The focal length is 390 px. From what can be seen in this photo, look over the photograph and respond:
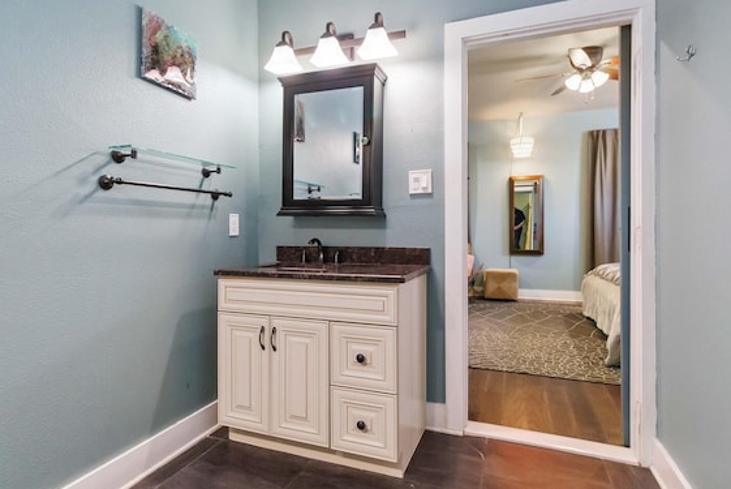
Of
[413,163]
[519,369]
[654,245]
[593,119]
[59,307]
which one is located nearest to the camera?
[59,307]

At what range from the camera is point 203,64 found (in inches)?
75.7

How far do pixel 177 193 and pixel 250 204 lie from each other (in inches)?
21.2

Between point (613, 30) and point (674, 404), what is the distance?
2.98 m

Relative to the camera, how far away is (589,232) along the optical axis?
537 centimetres

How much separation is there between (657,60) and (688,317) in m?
1.06

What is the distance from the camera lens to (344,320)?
1.61m

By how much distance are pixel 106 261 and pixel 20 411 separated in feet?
1.77

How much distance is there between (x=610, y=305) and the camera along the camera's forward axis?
3.29 meters

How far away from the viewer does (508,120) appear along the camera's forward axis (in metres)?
5.76

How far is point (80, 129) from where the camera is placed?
138cm

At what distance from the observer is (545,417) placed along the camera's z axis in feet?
6.94

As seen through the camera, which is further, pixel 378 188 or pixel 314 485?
pixel 378 188

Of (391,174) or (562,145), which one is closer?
(391,174)

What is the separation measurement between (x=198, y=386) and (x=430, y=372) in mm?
1180

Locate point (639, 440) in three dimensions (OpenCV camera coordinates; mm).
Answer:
(1184, 846, 1694)

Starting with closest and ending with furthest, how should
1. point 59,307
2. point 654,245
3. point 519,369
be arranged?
point 59,307
point 654,245
point 519,369

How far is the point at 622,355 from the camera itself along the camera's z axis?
1829 millimetres

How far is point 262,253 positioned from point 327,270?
0.76 meters

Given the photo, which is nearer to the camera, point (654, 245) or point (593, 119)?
point (654, 245)

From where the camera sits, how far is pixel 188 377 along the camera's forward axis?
6.18 ft

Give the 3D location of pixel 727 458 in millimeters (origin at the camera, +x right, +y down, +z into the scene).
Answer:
(1016, 599, 1100)

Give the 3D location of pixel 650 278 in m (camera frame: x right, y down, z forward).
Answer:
(1.22, 0.14, 1.67)
